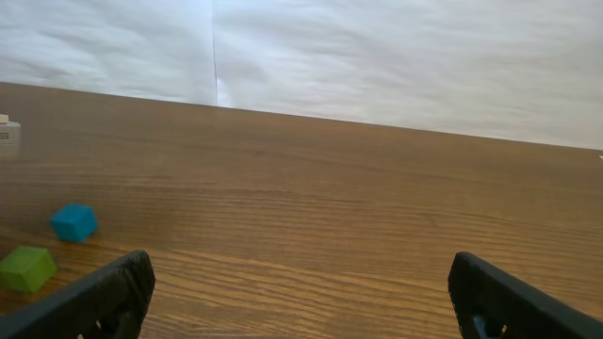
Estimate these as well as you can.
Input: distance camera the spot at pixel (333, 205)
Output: 40.0 cm from the camera.
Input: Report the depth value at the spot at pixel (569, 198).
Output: Roughly 46.0 cm from the viewpoint.
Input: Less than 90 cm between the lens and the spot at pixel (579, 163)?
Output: Yes
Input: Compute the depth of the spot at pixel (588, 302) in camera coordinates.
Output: 30.2 cm, roughly.
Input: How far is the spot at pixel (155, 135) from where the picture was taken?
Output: I'd say 52.2 cm.
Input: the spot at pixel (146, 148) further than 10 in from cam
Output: Yes
